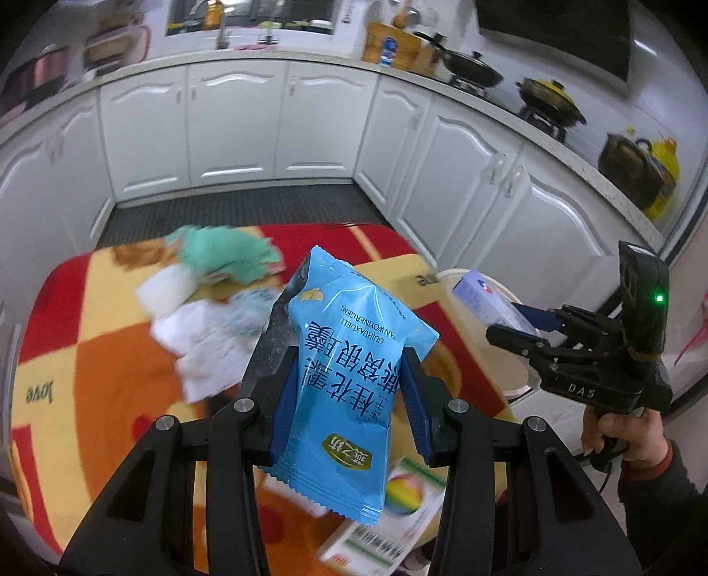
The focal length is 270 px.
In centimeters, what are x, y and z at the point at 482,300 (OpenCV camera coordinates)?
(10.3, 0.8, 19.6)

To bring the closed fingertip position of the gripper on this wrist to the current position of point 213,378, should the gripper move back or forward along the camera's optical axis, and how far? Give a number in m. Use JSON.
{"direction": "forward", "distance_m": 0.061}

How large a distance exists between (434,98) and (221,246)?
0.988 metres

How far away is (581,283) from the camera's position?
19.80 inches

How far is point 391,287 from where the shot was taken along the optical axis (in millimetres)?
330

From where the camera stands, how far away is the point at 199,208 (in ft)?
3.790

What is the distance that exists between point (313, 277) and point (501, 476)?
10.19 inches

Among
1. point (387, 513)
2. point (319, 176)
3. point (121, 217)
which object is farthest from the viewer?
point (319, 176)

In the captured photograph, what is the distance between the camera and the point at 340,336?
11.6cm

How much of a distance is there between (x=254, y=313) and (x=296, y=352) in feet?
0.410

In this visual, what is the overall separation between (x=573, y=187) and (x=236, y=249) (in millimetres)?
732

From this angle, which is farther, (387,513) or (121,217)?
(121,217)

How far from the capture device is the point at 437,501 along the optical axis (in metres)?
0.152

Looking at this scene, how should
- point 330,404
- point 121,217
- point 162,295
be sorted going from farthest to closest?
point 121,217 > point 162,295 > point 330,404

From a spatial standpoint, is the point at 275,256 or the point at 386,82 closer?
the point at 275,256

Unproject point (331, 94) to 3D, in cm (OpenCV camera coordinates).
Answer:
(-9.5, -95.0, 107.6)

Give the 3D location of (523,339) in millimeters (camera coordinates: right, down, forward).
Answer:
(125, 36, 167)

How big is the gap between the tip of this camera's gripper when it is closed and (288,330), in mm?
34

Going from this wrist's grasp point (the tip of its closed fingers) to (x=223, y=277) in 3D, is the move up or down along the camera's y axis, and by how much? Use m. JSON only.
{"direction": "up", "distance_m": 0.048}

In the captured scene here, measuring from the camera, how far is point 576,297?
52.1 centimetres

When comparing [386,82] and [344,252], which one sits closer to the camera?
[344,252]

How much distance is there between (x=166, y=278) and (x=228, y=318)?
0.082m

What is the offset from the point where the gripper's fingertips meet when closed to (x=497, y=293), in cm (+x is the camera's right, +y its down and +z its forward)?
(12.5, -3.2, 7.7)

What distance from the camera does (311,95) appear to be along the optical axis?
105.1 centimetres

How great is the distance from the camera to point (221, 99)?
2.926 ft

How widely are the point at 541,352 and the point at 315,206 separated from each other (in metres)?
1.314

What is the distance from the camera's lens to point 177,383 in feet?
0.643
